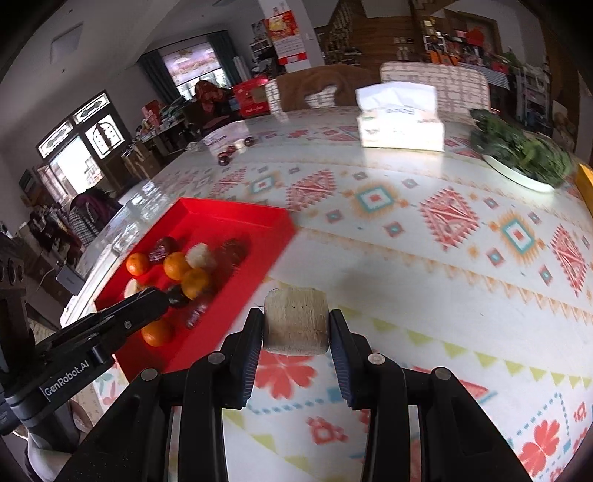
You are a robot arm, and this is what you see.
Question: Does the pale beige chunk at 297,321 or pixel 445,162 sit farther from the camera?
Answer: pixel 445,162

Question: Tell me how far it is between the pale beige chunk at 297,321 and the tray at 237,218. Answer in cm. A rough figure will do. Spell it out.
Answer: twenty-two centimetres

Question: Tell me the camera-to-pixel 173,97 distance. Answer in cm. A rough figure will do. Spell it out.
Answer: three hundred eighty-eight centimetres

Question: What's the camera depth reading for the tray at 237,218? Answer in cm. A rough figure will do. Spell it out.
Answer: thirty centimetres

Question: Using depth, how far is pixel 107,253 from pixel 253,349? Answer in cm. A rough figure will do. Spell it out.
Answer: forty-seven centimetres

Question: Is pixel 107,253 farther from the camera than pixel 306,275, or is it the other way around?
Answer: pixel 107,253

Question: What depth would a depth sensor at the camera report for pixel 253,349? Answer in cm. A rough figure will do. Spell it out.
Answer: nine centimetres

